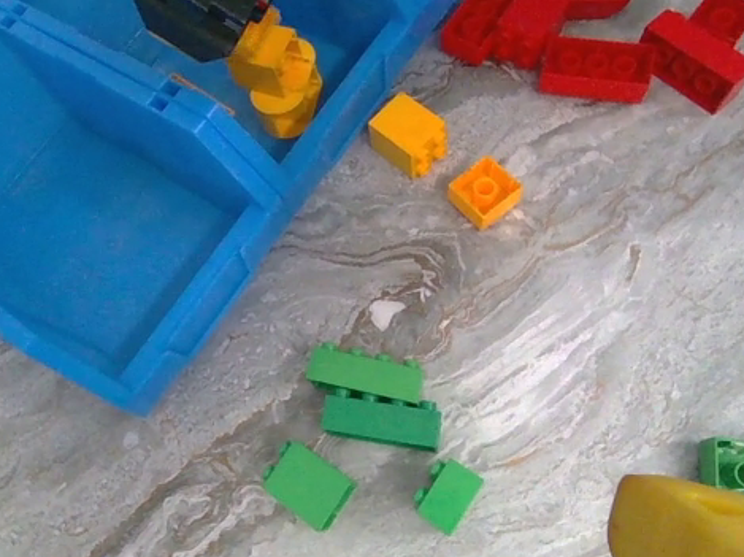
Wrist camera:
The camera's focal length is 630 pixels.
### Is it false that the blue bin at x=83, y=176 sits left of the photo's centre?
no

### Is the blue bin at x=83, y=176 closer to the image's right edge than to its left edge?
no

